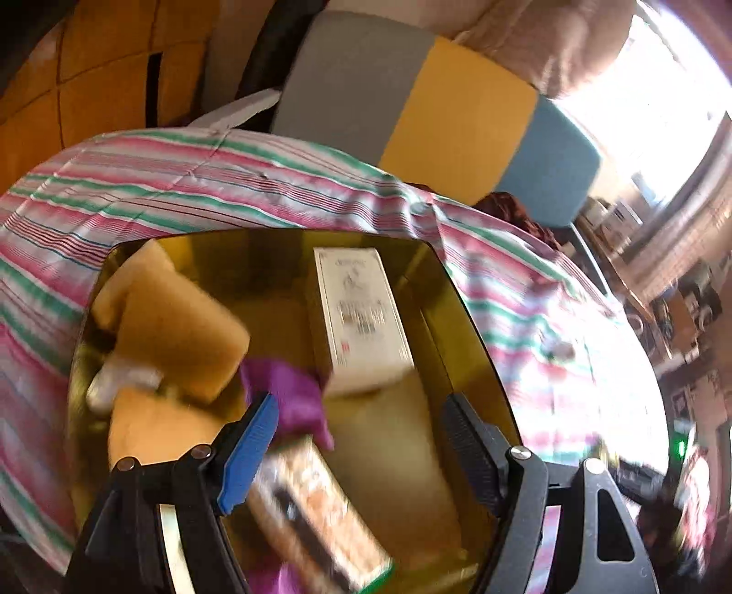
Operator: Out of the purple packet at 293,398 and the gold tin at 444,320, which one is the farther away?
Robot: the gold tin
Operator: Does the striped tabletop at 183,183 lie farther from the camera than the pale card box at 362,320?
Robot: yes
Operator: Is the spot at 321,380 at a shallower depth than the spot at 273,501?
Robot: no
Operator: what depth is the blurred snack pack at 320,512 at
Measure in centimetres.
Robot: approximately 11.9 centimetres
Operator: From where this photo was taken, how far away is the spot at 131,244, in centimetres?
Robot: approximately 14.6 centimetres
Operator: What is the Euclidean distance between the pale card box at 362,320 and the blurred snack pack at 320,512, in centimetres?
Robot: approximately 11.2 centimetres
